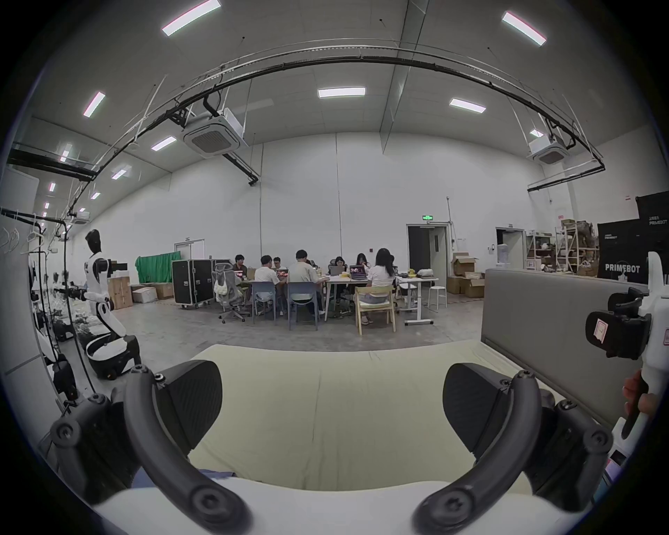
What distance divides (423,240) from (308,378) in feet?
21.79

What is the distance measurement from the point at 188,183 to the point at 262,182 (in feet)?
11.16

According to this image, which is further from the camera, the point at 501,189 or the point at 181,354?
the point at 501,189

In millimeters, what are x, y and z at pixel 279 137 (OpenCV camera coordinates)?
(-1862, -4426, 5609)

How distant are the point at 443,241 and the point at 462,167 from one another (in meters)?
2.84

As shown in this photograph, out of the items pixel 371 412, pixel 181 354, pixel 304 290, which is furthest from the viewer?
pixel 304 290

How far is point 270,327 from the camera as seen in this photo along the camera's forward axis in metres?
3.15

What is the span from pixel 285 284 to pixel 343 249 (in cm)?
280.5

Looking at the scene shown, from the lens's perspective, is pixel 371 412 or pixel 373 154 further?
pixel 373 154

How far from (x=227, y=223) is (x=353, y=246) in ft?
14.07

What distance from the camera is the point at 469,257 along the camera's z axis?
523.9cm

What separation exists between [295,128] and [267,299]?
17.459ft

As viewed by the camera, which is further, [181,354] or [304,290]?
[304,290]

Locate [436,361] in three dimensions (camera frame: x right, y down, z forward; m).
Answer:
(0.574, 0.529, 0.952)

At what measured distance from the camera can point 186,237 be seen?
6067 mm

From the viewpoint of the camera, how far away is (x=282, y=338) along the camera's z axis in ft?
8.84

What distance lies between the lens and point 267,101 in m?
3.73

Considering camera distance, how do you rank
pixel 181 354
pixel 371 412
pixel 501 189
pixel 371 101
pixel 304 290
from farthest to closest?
pixel 501 189 → pixel 371 101 → pixel 304 290 → pixel 181 354 → pixel 371 412

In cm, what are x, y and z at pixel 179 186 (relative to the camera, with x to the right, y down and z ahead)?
(-621.9, -330.2, 594.1)

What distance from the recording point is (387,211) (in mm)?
5725

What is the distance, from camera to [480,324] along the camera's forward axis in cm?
251.2

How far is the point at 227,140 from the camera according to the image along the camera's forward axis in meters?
2.63

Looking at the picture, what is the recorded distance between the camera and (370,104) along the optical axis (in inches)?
164.64
